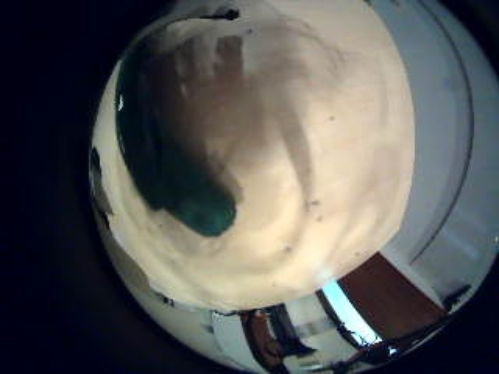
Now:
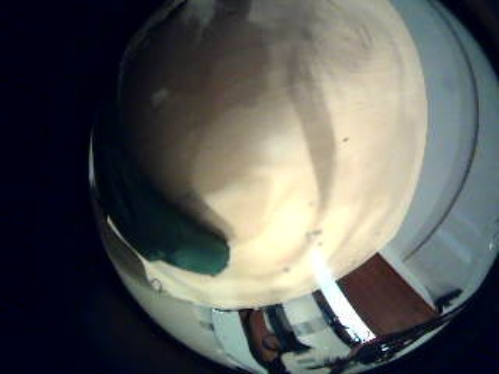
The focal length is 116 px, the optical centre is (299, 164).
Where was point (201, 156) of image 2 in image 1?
[228, 130]
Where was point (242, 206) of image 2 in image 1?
[252, 170]
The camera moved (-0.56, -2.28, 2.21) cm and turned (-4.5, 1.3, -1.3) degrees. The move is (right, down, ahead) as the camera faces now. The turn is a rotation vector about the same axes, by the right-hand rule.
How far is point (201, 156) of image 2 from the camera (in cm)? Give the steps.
Same point in image 1: (228, 130)
Lens distortion: too large to triangulate
Depth by eye ≈ 3.7 cm
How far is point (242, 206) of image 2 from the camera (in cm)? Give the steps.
Same point in image 1: (252, 170)
Lens distortion: too large to triangulate
Depth by eye ≈ 5.0 cm
